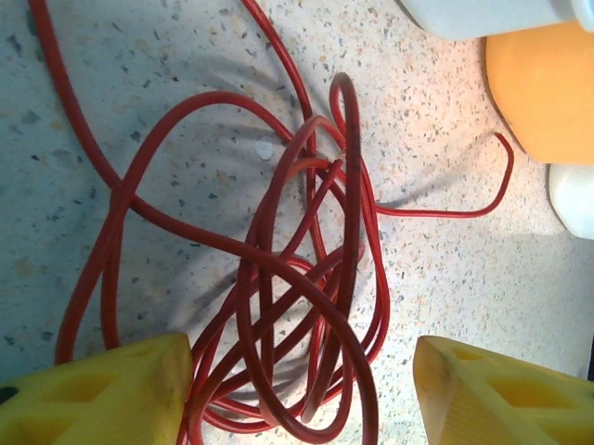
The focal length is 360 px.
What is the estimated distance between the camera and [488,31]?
147 millimetres

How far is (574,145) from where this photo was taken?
0.220 m

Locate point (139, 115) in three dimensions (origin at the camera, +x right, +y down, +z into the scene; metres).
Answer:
(-0.040, -0.027, 0.091)

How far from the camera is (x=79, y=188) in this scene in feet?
0.274

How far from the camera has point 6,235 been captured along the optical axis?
0.248ft

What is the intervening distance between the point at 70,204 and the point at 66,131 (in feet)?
0.054

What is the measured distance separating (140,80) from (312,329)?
103 millimetres

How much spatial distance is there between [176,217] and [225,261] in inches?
0.83

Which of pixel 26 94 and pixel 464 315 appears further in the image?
pixel 464 315

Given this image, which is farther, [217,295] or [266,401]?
[217,295]

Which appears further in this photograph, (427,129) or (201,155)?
(427,129)

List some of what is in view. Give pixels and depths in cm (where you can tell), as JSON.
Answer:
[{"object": "orange bowl", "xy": [548, 93], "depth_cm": 19.0}, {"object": "red cable", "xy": [317, 298]}]

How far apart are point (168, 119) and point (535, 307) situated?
365 millimetres

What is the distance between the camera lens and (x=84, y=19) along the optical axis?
8.1 cm

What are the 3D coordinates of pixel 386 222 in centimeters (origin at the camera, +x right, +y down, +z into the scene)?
(4.1, 0.0, 16.4)

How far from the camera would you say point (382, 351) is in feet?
0.568

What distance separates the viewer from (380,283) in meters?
0.146

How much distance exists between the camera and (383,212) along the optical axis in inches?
6.19
